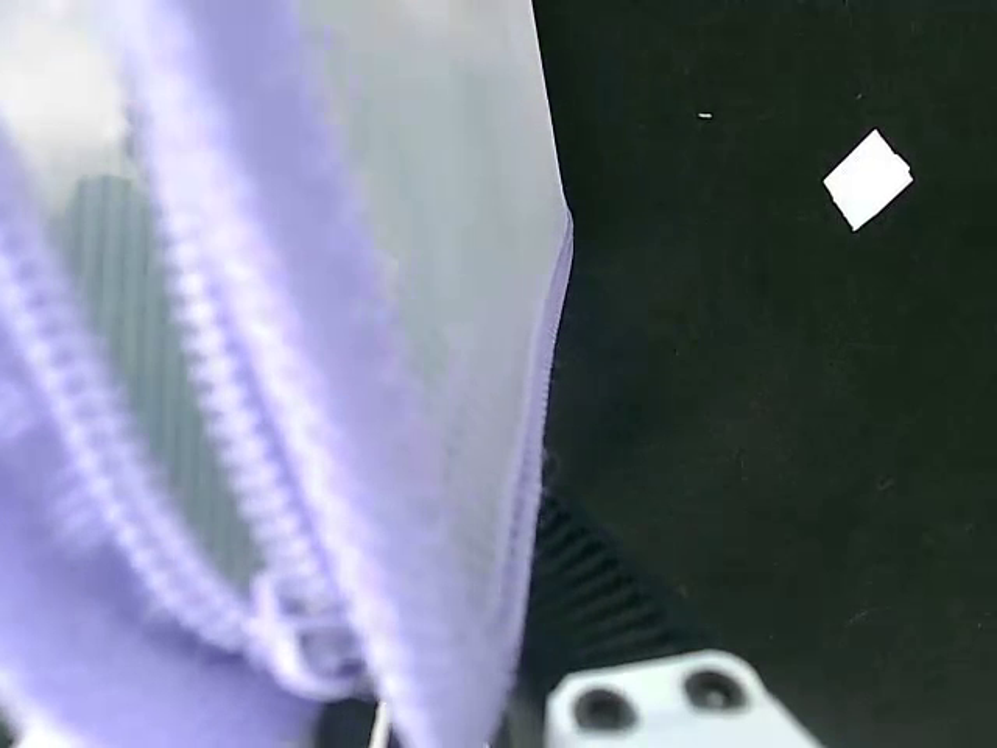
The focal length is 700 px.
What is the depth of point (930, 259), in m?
0.24
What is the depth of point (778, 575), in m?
0.27
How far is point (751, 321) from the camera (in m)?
0.25
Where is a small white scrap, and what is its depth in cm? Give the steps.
Pixel: (868, 178)
Endpoints: (844, 157), (888, 205)
Span in the image = √((888 - 844)² + (205 - 157)²) = 65 px
Physical span ≈ 2.3 cm
Depth = focal length × physical span / span in the image = 700 × 2.3 / 65 = 24.8 cm
